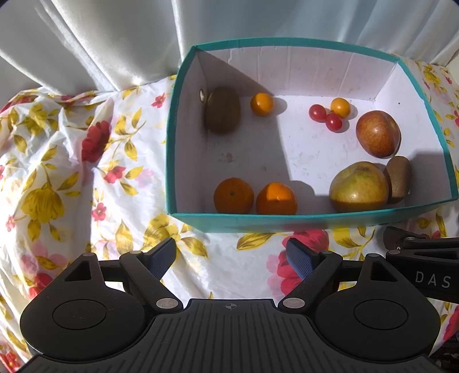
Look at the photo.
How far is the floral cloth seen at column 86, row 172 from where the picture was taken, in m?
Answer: Approximately 0.300 m
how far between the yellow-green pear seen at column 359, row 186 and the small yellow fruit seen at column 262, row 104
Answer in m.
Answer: Approximately 0.163 m
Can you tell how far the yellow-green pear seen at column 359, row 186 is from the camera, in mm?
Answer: Approximately 184 mm
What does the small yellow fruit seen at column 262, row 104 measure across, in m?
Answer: Approximately 0.032 m
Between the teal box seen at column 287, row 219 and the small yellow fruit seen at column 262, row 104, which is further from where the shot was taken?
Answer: The small yellow fruit
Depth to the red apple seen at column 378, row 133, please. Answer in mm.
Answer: Approximately 216 mm
